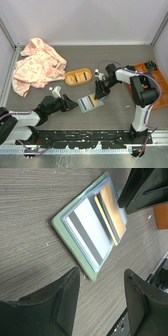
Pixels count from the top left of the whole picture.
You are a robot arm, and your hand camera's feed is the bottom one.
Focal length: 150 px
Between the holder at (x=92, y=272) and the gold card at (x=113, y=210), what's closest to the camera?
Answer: holder
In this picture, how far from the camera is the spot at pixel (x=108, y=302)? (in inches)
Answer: 10.0
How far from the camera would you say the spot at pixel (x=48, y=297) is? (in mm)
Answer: 80
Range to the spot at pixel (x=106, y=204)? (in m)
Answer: 0.238
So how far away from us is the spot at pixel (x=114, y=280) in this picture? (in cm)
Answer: 27.0
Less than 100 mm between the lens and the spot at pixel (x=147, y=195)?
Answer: No.
